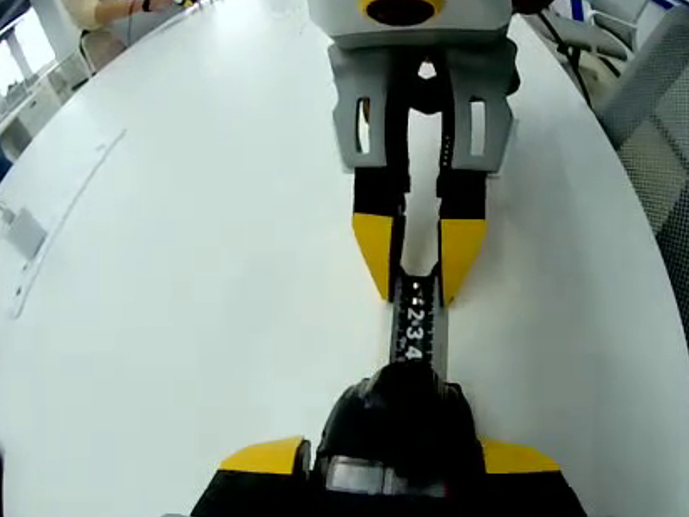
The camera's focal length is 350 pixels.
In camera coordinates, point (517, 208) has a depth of 21 centimetres.
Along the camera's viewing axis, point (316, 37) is 46 centimetres out.
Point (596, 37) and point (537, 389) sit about 198 centimetres from each other.
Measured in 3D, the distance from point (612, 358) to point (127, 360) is 30 centimetres.
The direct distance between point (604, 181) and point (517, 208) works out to 9 centimetres.
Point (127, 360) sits 20 centimetres from the camera.
